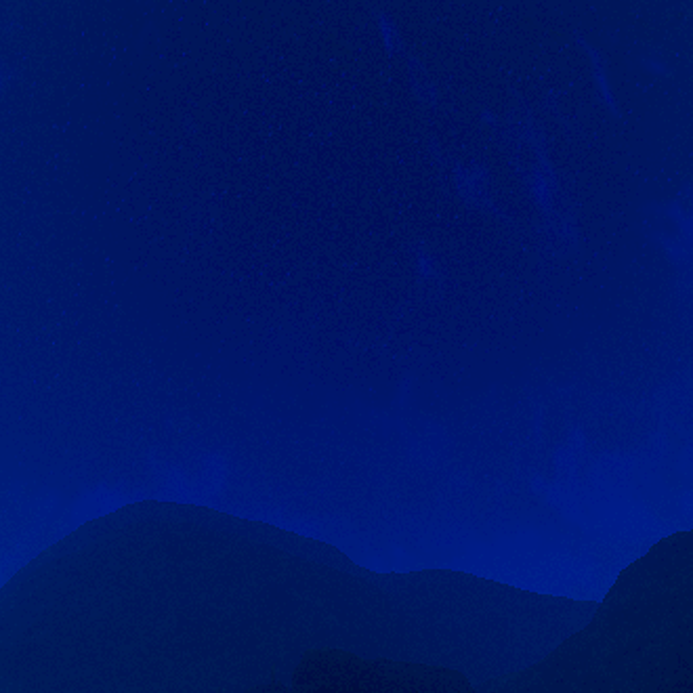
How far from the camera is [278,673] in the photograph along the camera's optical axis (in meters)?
83.0

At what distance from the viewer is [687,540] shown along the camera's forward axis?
72980 millimetres

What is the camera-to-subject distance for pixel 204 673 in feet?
273

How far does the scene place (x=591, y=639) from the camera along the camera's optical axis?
70.0 m

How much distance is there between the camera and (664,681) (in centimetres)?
5723

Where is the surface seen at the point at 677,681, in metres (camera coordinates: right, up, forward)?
(28.01, -27.67, 56.29)

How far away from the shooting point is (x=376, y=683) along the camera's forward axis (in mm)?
61185

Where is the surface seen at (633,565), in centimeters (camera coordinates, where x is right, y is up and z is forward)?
(3390, -2518, 7785)

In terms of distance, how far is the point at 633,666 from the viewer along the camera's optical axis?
61.5 m

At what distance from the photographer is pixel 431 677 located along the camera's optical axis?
66.4 meters

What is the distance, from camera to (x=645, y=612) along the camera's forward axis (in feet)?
216
